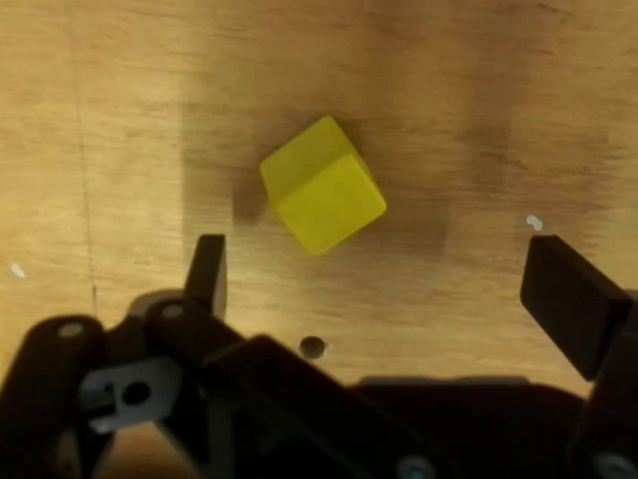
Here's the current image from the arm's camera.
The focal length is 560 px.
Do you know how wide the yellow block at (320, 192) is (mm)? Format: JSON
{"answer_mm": 29}

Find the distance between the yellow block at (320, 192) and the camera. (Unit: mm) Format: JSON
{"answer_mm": 157}

